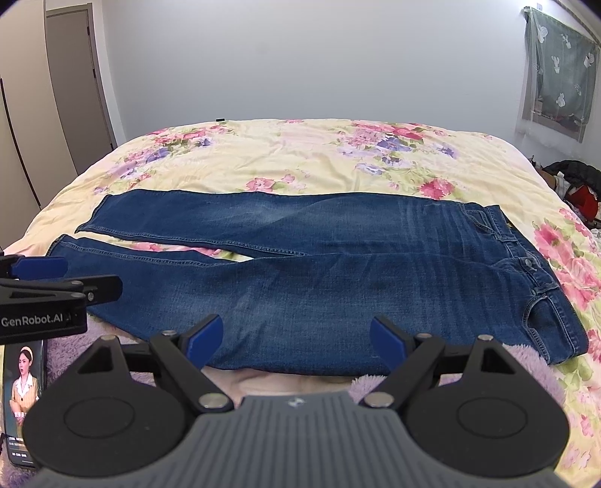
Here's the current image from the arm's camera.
Which sits in front relative to the camera, point (94, 322) or point (208, 90)?
Of point (94, 322) and point (208, 90), the lower depth value goes to point (94, 322).
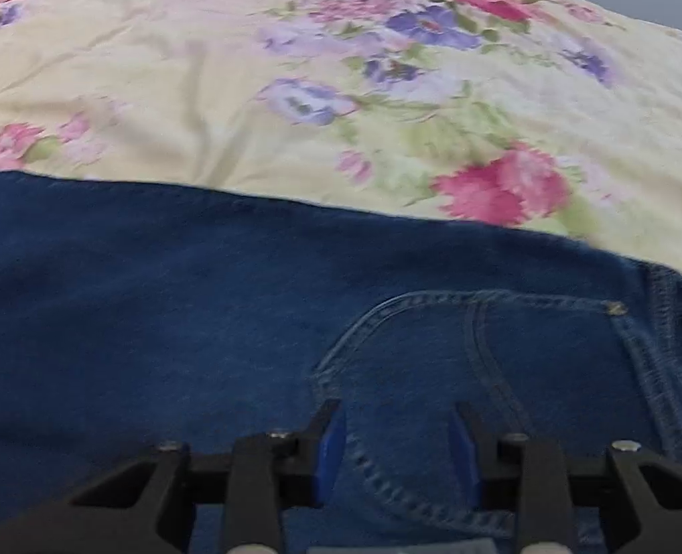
Which sits in front relative to the camera, point (294, 154) or point (491, 76)?
Of point (294, 154) and point (491, 76), the lower depth value goes to point (294, 154).
